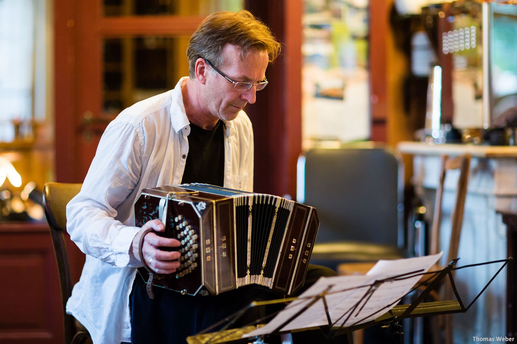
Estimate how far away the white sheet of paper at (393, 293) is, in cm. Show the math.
Endpoints: (339, 325), (442, 252)
True size: about 26.8 cm
Size in the image = sqrt((442 - 339)^2 + (325 - 252)^2) = 126 px
Focal length: about 1800 px
Distance from the camera = focal length * true size / size in the image = 1800 * 26.8 / 126 = 382.9 cm
